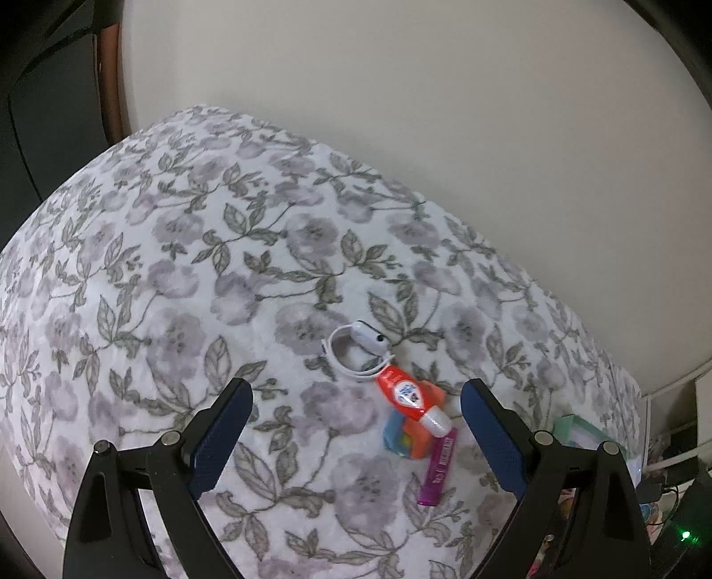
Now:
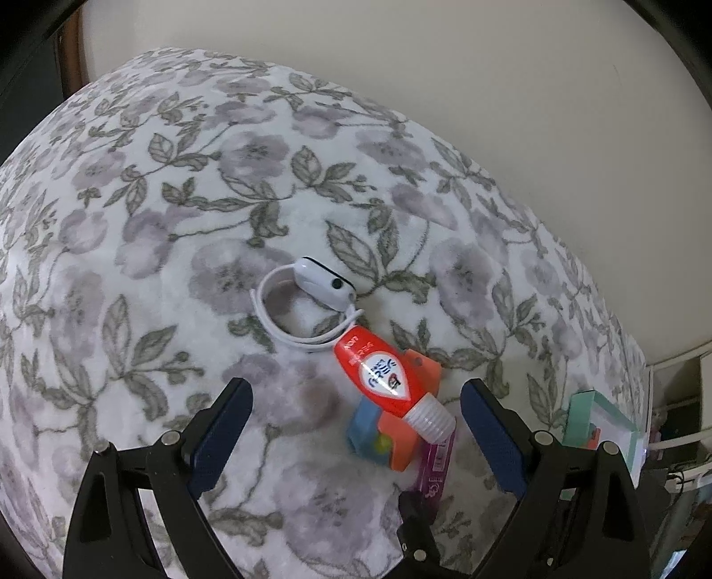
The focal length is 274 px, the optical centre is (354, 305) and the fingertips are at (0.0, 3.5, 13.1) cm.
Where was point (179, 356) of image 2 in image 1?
[269, 381]
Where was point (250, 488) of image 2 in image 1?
[314, 471]
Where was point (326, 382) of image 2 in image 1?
[370, 401]
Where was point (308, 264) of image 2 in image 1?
[361, 325]
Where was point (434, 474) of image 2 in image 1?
[440, 466]
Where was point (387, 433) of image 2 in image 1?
[409, 433]
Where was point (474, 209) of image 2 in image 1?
[476, 277]
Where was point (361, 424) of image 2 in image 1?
[392, 428]
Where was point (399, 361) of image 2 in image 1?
[417, 386]
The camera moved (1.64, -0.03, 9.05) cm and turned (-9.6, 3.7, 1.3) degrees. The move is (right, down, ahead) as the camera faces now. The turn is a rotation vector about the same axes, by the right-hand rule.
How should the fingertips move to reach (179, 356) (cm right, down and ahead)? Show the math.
In image 1: (269, 381)
Lens distortion: too large to triangulate
Estimated depth ≈ 13.6 cm
Right of the camera ≈ -10.3 cm
Down from the camera ≈ 3.0 cm
Offset = (right, down, depth) − fingertips = (-10.3, 3.0, 13.6) − (0.0, 3.5, 13.1) = (-10.3, -0.5, 0.5) cm
Would closing now pinch that exact spot? no
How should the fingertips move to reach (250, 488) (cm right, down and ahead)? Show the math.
In image 1: (314, 471)
Lens distortion: too large to triangulate
Estimated depth ≈ 12.3 cm
Right of the camera ≈ -6.0 cm
Down from the camera ≈ 10.4 cm
Offset = (right, down, depth) − fingertips = (-6.0, 10.4, 12.3) − (0.0, 3.5, 13.1) = (-6.0, 6.9, -0.8) cm
Would closing now pinch that exact spot? no
